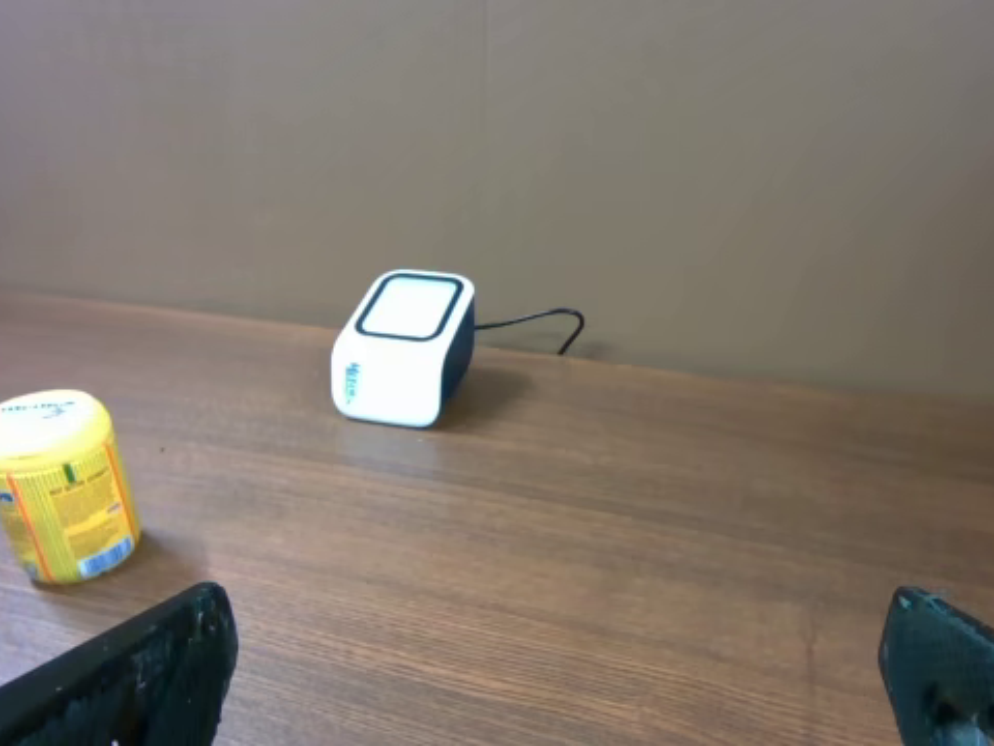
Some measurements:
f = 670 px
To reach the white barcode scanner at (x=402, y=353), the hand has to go left.
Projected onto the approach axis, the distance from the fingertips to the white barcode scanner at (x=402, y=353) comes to three hundred ninety-three millimetres.
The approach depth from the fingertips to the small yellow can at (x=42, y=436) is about two hundred eleven millimetres.
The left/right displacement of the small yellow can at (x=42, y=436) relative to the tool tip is two hundred fifty-six millimetres to the left.
